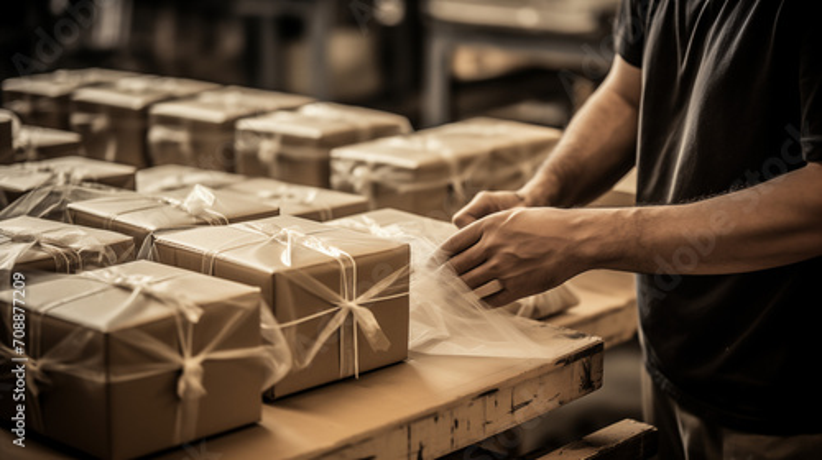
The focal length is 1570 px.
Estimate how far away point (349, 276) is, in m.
1.461
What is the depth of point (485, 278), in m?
1.576
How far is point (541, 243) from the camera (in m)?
1.542
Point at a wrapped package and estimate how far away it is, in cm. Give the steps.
Location: (311, 291)
Endpoints: (160, 235), (406, 337)
Size in pixels = √((406 - 160)² + (337 - 235)²) = 266 px
Real size ≈ 25.0 cm
Distance from the camera = focal length × real size / size in pixels = 1570 × 25.0 / 266 = 147.6 cm
